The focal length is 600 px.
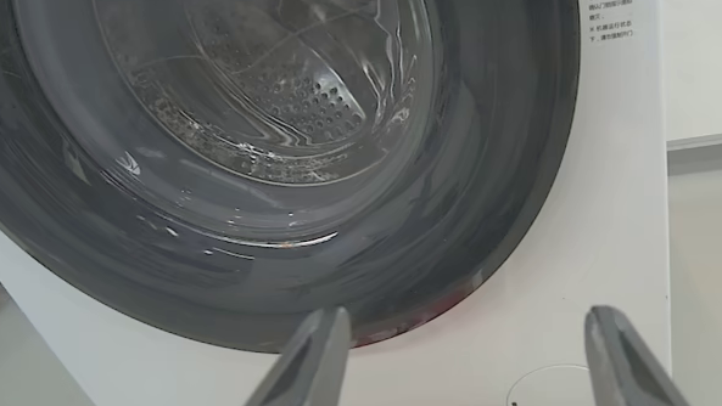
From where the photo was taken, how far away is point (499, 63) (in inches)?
16.29

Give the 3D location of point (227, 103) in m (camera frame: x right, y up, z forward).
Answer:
(-0.106, 0.079, 0.549)

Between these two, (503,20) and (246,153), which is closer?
(503,20)

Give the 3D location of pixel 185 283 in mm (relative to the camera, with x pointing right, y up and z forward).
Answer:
(-144, -70, 540)

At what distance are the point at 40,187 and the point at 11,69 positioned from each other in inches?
3.51

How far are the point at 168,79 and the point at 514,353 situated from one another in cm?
37.1

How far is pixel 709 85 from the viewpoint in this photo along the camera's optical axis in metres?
1.005

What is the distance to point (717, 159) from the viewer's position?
1.106 meters

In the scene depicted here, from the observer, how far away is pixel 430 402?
568mm

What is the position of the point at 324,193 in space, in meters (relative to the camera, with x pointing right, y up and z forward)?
(-0.028, 0.007, 0.526)

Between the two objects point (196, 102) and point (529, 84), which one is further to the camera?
point (196, 102)

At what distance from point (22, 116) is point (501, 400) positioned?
461 millimetres

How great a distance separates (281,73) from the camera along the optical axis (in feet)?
1.730

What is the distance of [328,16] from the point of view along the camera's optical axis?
1.616ft

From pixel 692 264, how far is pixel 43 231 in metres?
0.796

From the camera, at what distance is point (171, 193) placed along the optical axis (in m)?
0.561

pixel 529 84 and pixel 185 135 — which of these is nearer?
pixel 529 84

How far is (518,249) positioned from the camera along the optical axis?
482 mm

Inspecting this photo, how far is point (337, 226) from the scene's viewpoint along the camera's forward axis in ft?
1.663

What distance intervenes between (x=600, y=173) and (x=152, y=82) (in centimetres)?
36.9

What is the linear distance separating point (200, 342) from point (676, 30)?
0.894m
